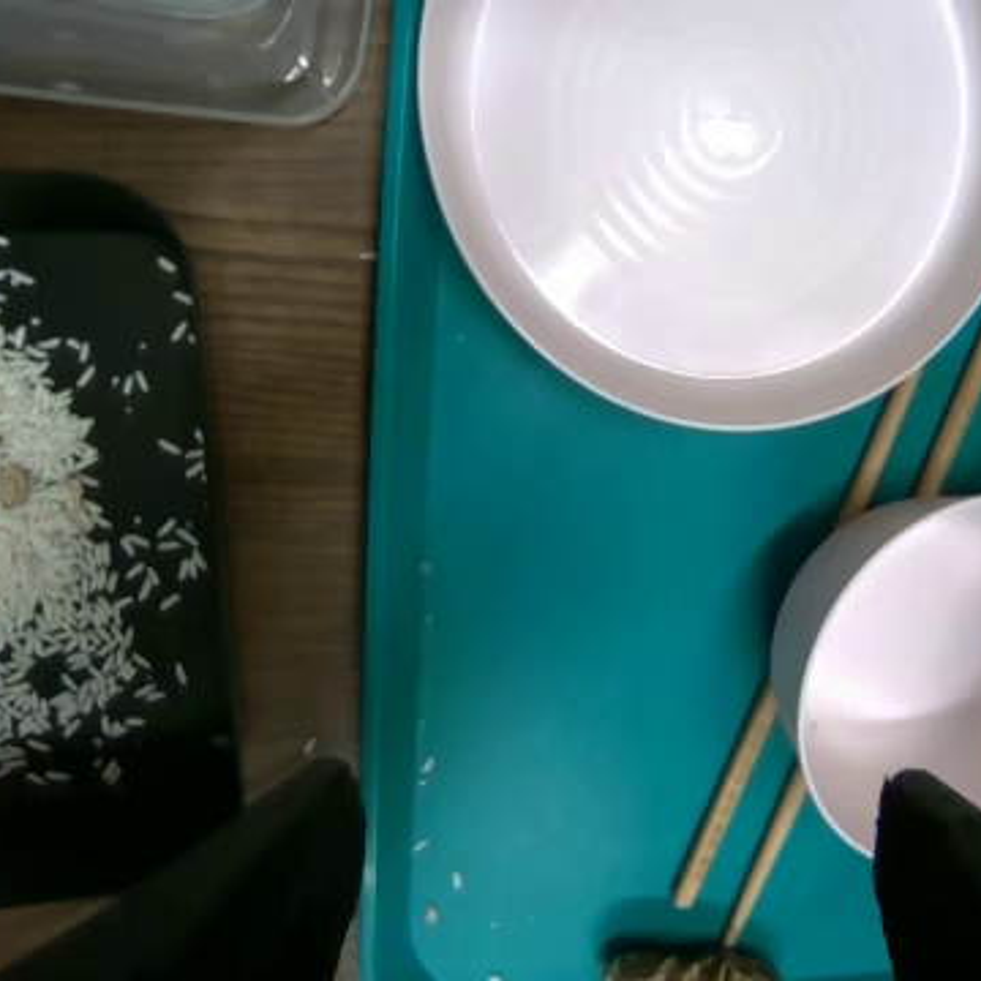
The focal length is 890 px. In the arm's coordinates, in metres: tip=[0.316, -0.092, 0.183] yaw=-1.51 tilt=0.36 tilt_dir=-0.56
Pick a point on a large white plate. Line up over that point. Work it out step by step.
Large white plate: at (734, 167)
Where the gripper would land: (492, 503)
Offset right in the image ≈ 0.074 m
Offset up in the image ≈ 0.104 m
Image right, in the arm's axes = (cos(yaw), sin(yaw)) = (cos(-1.51), sin(-1.51)) = (0.061, -0.998)
Image up, in the arm's axes = (-sin(yaw), cos(yaw)) = (0.998, 0.061)
Move = offset right × image right + offset up × image up = 0.074 × (0.061, -0.998) + 0.104 × (0.998, 0.061) = (0.108, -0.068) m
Goal = tip + move = (0.316, -0.092) + (0.108, -0.068) = (0.424, -0.160) m
Length of the move = √(0.108² + (-0.068)²) = 0.128 m
Lined up to begin with (within 0.02 m)? 0.128 ≥ 0.02, so no
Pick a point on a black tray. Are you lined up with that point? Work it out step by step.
Black tray: at (66, 840)
Where the gripper would land: (492, 503)
Offset right in the image ≈ -0.127 m
Offset up in the image ≈ -0.096 m
Image right, in the arm's axes = (cos(yaw), sin(yaw)) = (cos(-1.51), sin(-1.51)) = (0.061, -0.998)
Image up, in the arm's axes = (-sin(yaw), cos(yaw)) = (0.998, 0.061)
Move = offset right × image right + offset up × image up = -0.127 × (0.061, -0.998) + (-0.096) × (0.998, 0.061) = (-0.104, 0.121) m
Goal = tip + move = (0.316, -0.092) + (-0.104, 0.121) = (0.212, 0.029) m
Length of the move = √((-0.104)² + 0.121²) = 0.160 m
Lined up (within 0.02 m)? 0.160 ≥ 0.02, so no
